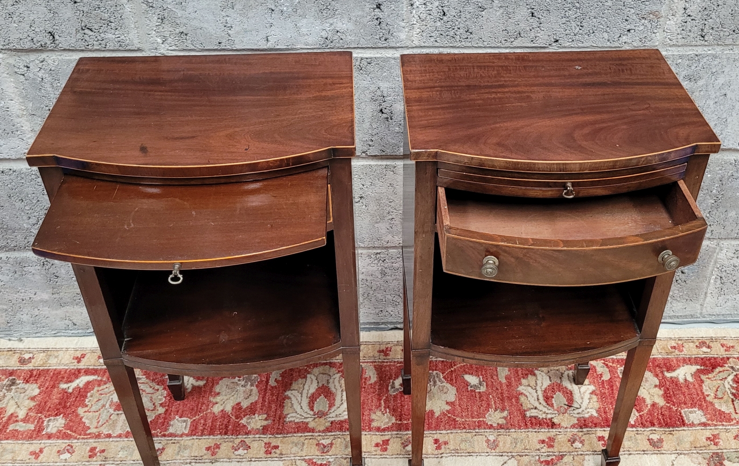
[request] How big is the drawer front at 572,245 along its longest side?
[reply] ~34 centimetres.
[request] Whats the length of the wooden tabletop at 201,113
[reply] ~43 centimetres.
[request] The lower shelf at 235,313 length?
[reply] ~33 centimetres.
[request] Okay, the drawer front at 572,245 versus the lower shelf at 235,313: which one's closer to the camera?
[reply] The drawer front.
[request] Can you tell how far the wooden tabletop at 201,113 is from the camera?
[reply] ~144 centimetres.
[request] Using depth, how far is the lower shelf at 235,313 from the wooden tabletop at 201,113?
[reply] ~34 centimetres.
